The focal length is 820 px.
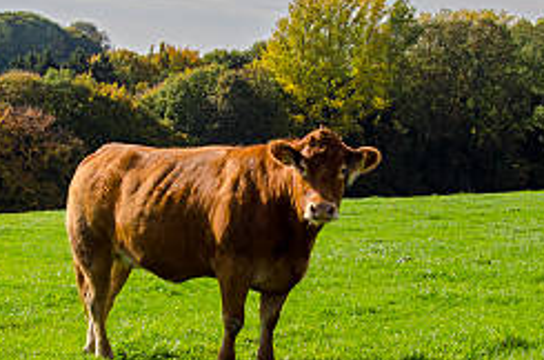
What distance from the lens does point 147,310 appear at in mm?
14182

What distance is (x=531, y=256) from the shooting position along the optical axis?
64.9 feet

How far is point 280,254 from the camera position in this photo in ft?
33.0

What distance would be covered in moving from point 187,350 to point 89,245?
1957 mm

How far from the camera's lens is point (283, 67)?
7200cm

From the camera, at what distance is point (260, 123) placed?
75605 mm

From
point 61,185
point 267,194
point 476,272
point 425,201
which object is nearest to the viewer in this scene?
point 267,194

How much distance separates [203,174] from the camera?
10.5 m

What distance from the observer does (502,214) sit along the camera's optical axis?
3108cm

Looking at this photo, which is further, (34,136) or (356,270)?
(34,136)

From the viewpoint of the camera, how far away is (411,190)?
80.2 metres

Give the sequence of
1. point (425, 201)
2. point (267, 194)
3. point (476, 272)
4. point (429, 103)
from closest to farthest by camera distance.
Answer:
point (267, 194) → point (476, 272) → point (425, 201) → point (429, 103)

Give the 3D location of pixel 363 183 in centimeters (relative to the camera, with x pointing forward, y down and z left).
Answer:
(7729, 30, -840)

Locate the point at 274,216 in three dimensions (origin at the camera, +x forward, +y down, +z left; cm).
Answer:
(1001, 44, -2)

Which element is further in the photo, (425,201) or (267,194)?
(425,201)

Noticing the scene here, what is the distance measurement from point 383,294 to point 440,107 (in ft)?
219

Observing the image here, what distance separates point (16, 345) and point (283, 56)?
2446 inches

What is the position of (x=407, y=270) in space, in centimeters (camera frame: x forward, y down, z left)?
(1790, 193, -289)

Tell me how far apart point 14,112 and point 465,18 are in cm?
4365

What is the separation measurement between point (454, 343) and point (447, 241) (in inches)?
455

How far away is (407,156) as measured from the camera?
262 feet

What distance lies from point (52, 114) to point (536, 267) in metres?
60.5

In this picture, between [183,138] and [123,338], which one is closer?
[123,338]
